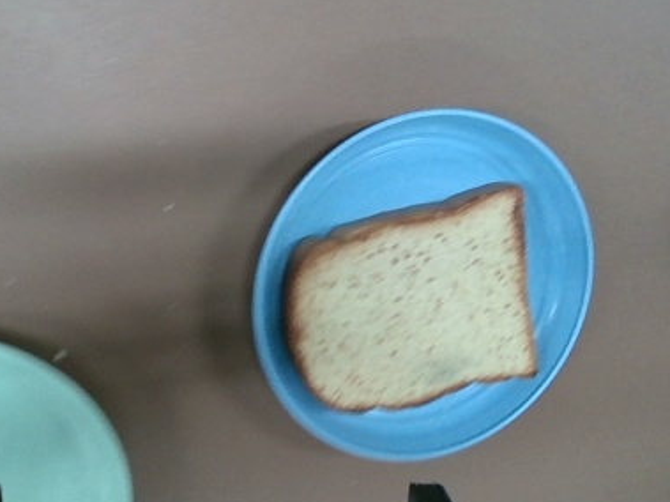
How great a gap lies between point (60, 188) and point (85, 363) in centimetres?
9.4

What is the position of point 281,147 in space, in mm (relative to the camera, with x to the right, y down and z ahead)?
(-28, -54, 357)

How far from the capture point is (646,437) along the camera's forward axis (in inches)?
19.35

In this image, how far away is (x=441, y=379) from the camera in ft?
1.293

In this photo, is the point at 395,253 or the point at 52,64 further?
the point at 395,253

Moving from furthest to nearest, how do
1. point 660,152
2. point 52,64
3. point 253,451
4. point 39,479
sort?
point 660,152, point 253,451, point 39,479, point 52,64

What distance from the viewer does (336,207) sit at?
36.6 cm

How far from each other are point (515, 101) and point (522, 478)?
0.243m

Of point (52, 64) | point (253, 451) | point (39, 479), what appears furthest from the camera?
point (253, 451)

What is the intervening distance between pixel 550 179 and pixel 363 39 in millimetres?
131

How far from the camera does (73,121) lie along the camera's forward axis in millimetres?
318

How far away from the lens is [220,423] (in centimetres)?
38.4

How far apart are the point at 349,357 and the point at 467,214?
0.099m

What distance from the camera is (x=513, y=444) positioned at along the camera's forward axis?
45.5 centimetres

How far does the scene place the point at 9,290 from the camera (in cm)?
32.7

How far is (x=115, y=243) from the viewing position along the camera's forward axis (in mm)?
339

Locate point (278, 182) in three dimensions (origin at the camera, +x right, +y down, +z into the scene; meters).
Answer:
(-0.030, -0.036, 0.361)

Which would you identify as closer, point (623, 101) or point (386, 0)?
point (386, 0)

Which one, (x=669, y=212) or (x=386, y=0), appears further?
(x=669, y=212)

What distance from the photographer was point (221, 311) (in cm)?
36.8

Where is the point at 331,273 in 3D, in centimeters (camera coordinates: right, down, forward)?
(-0.3, 1.1, 36.0)

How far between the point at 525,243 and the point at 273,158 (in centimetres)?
14.8

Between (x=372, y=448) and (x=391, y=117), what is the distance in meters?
0.185
